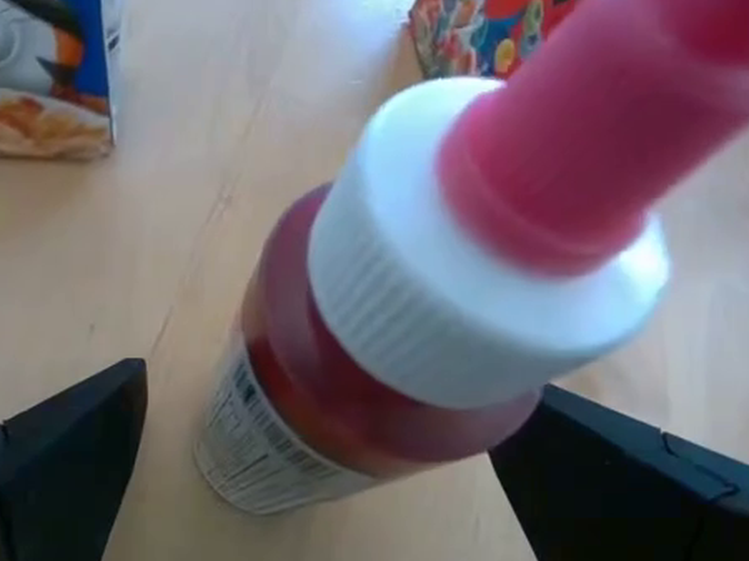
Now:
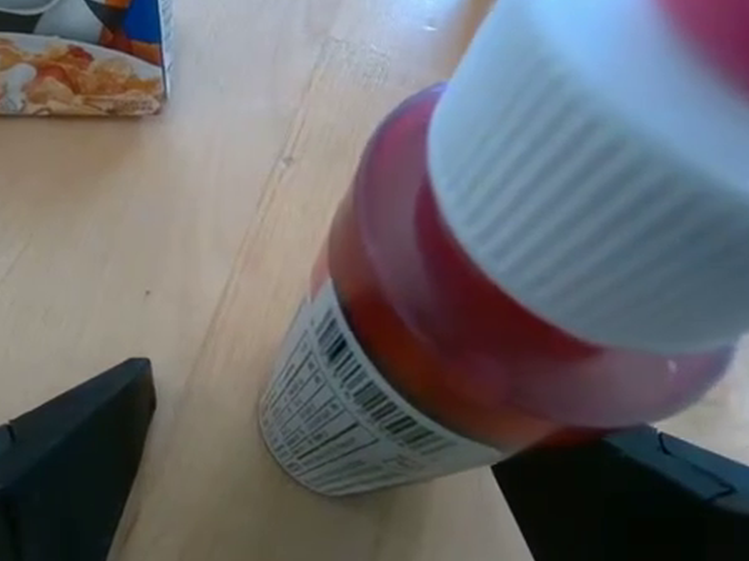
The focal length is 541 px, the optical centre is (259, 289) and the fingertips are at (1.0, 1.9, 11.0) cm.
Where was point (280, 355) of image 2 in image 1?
[211, 388]
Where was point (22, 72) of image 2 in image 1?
out of view
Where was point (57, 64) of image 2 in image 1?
[9, 111]
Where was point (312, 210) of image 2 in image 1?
[246, 250]
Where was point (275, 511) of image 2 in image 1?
[208, 528]
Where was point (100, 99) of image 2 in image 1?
[50, 143]
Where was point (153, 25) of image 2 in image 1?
[102, 83]
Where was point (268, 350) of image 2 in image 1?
[204, 377]
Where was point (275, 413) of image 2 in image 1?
[205, 440]
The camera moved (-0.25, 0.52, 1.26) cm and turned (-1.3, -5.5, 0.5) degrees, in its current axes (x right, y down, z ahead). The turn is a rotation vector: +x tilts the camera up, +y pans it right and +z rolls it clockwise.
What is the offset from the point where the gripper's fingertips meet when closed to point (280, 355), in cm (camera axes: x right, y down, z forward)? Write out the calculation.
Same point in image 1: (211, 388)
Lens distortion: small
Without the rotation = (211, 388) rotated by (1.3, 5.5, -0.5) degrees = (264, 375)
Shift in y = 375 - 355 = 20 px
Pixels from centre = 375 - 289 = 86 px
Depth = (focal length · move down - pixels from centre · move ahead) / shift = (541 · 0.52 - 86 · 1.26) / 20 = (281.32 - 108.36) / 20 = 172.96 / 20 = 8.6 cm
Right of the camera = (x - centre x) · depth / focal length = (280 - 259) · 8.6 / 541 = 0.3 cm
Down from the camera = (y - centre y) · depth / focal length = (355 - 289) · 8.6 / 541 = 1.0 cm
From the fingertips = (right, down, depth) - fingertips = (0.3, 1.0, 8.6) - (1.0, 1.9, 11.0) = (-0.7, -0.9, -2.4) cm
Would closing now pinch that exact spot? maybe
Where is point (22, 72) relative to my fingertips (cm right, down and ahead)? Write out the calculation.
Same point in image 1: out of view, so can't triangulate
Depth ≈ 12.2 cm
Right of the camera = (x - centre x) · depth / focal length = (22 - 259) · 12.2 / 541 = -5.3 cm
Down from the camera = (y - centre y) · depth / focal length = (72 - 289) · 12.2 / 541 = -4.9 cm
From the fingertips = (right, down, depth) - fingertips = (-5.3, -4.9, 12.2) - (1.0, 1.9, 11.0) = (-6.3, -6.8, 1.2) cm
Would closing now pinch that exact spot? no
